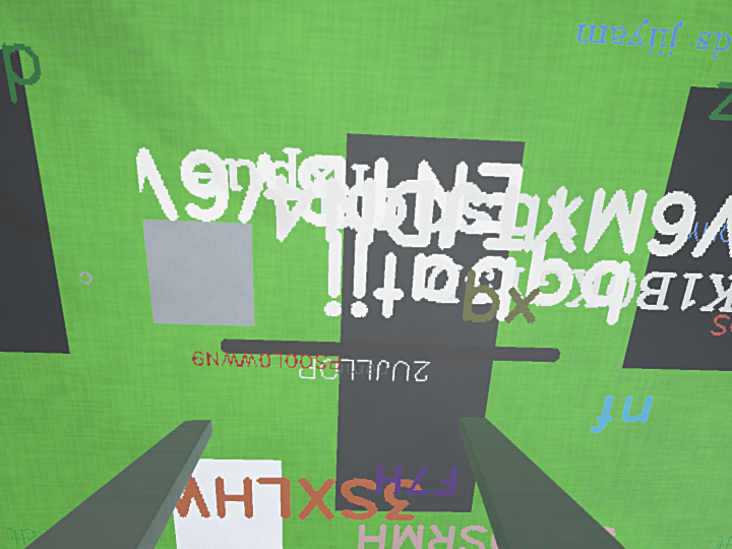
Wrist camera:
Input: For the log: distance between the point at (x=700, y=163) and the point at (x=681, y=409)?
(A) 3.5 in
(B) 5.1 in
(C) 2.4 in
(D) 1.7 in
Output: A
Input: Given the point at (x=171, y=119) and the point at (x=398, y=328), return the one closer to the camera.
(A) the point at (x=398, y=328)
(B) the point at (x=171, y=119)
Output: B
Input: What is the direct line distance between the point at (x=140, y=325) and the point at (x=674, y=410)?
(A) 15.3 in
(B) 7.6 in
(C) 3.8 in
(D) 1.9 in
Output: B
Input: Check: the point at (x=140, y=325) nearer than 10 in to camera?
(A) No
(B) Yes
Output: B
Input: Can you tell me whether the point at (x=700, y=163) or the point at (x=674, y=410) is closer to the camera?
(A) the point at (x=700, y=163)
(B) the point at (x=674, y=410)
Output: A
